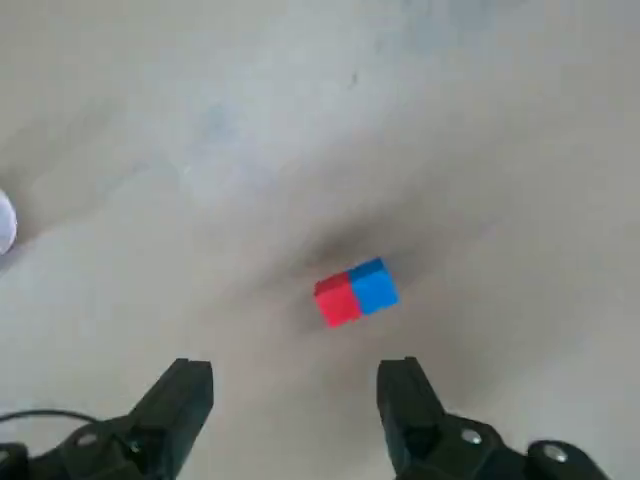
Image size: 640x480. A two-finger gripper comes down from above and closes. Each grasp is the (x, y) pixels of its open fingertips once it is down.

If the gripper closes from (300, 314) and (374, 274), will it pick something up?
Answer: No

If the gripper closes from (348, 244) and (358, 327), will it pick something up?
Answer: Yes

